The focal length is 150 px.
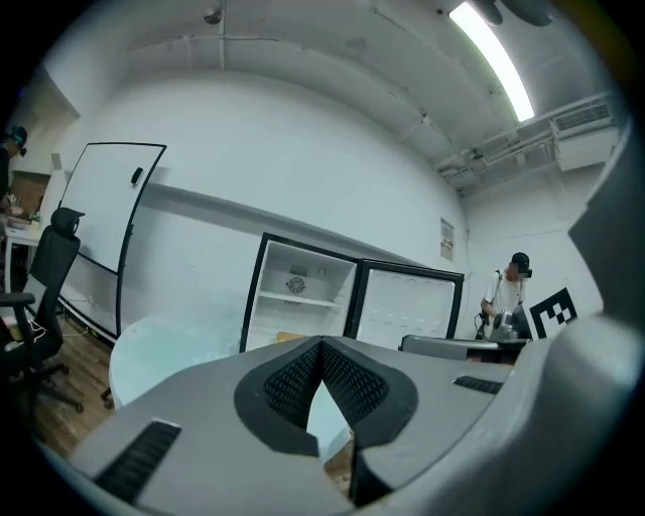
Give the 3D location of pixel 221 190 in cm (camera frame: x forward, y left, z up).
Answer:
(88.5, 70.2, 46.3)

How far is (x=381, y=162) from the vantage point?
142.2 centimetres

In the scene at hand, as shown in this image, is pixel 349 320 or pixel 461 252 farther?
pixel 461 252

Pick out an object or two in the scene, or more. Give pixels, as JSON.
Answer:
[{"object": "tube light", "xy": [493, 57]}, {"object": "wall air conditioner", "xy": [584, 137]}]

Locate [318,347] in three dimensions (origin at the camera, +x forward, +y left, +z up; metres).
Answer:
(0.098, 0.003, -0.062)

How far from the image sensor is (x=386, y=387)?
4.5 centimetres

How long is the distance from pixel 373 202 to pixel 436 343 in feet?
4.577

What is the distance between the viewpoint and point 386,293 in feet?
1.830

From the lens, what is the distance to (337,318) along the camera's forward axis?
2.171 feet

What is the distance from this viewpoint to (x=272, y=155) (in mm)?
1022

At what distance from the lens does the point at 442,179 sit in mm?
1932

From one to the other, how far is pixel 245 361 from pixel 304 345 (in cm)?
4.1

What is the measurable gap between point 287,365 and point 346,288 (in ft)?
2.003

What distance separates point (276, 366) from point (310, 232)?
1192 mm

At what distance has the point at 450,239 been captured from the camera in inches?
72.29

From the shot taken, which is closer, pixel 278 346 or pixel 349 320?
pixel 278 346

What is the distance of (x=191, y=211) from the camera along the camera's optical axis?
3.020ft

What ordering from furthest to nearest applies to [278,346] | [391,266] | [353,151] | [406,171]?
[406,171] → [353,151] → [391,266] → [278,346]
